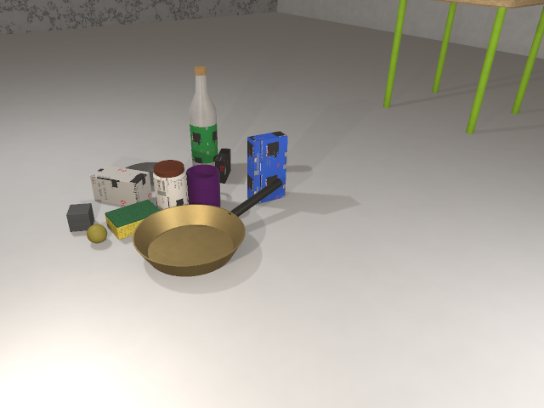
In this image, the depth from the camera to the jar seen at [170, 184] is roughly 41 inches.
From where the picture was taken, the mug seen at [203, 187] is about 42 inches away.
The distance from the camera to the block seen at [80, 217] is 40 inches.
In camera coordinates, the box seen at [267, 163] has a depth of 44 inches.
